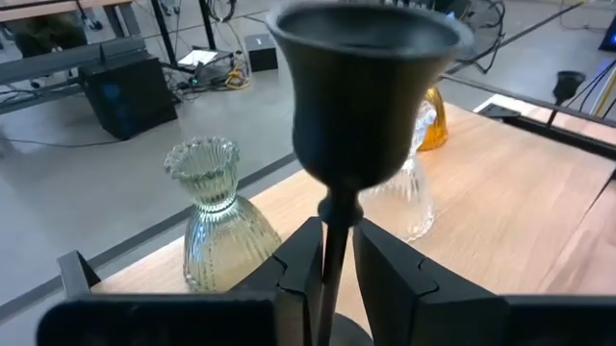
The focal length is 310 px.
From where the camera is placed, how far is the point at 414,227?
0.22 m

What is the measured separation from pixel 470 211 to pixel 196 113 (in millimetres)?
2526

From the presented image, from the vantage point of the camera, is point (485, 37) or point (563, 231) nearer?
point (563, 231)

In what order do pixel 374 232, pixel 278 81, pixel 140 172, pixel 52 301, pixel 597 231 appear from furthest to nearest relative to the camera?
pixel 278 81 → pixel 140 172 → pixel 52 301 → pixel 597 231 → pixel 374 232

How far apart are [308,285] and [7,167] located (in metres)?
2.80

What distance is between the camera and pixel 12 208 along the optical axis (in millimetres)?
1740

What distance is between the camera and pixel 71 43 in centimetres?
213.2

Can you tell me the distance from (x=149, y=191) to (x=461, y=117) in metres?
1.81

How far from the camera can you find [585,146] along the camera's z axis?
52.6 centimetres

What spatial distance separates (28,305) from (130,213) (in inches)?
21.45

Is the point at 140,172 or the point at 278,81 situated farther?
the point at 278,81

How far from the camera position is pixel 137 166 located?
1.98 meters

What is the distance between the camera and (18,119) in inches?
97.99

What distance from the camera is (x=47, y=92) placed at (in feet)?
7.28

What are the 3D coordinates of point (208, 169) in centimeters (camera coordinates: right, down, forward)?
(-5.3, -0.3, 16.1)

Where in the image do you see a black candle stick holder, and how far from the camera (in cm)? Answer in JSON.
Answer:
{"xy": [366, 86], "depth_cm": 5.8}

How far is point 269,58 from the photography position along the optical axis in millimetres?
3041

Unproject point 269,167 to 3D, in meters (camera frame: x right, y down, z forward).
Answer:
(-0.249, -0.051, 1.918)
